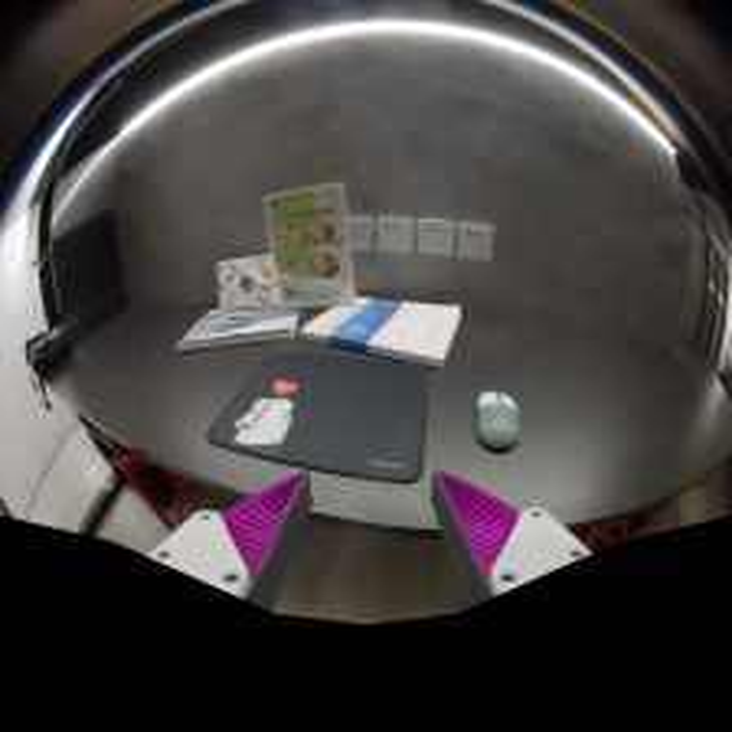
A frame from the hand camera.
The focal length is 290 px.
Hey, which is nearer the camera, the surface at (x=138, y=374) or the surface at (x=354, y=178)? the surface at (x=138, y=374)
Which is the closer of the two, the surface at (x=325, y=488) or the mouse at (x=498, y=416)? the surface at (x=325, y=488)
What's the depth of the mousepad at (x=328, y=416) in this frame? 39.0 cm
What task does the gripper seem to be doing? Possibly tidying a desk
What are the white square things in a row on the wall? Power sockets
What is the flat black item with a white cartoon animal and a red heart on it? It is a mouse pad.
